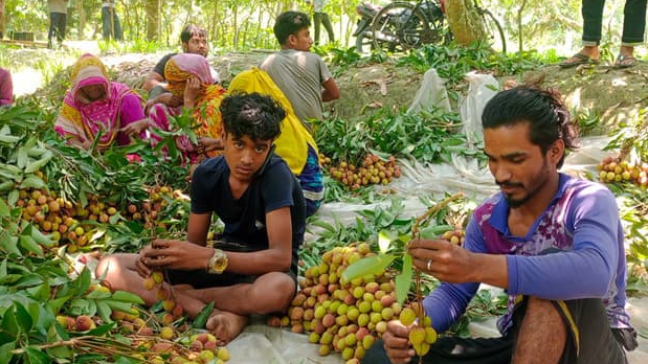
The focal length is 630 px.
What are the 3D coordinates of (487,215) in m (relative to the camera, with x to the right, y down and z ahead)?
(0.51, 0.11, 1.92)

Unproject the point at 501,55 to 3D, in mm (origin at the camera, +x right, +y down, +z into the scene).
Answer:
(2047, -1446, 7072)

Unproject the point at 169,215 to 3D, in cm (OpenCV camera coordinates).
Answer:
(-85, 19, 358)

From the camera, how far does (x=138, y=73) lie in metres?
8.99

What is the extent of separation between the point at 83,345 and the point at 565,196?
1439mm

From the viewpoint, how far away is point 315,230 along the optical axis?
3.77 m

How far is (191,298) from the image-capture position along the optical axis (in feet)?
8.77

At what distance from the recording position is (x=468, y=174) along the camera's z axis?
4.81 m

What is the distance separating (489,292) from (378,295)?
0.66 meters

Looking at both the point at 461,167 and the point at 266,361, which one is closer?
the point at 266,361

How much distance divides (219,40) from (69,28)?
18.2 meters

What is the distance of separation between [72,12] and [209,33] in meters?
15.3

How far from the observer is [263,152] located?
252 cm

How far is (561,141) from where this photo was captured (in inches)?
68.9

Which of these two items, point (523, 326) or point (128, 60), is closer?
point (523, 326)

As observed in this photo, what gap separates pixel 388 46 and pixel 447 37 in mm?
927

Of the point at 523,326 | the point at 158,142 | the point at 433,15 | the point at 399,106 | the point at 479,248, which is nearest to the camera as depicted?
the point at 523,326

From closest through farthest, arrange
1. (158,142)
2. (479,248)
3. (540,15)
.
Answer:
(479,248) < (158,142) < (540,15)

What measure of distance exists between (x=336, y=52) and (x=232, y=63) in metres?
1.52

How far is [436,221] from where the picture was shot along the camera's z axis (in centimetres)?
346

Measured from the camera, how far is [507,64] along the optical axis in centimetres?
640

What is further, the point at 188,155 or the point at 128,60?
the point at 128,60

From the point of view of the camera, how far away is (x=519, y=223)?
183cm
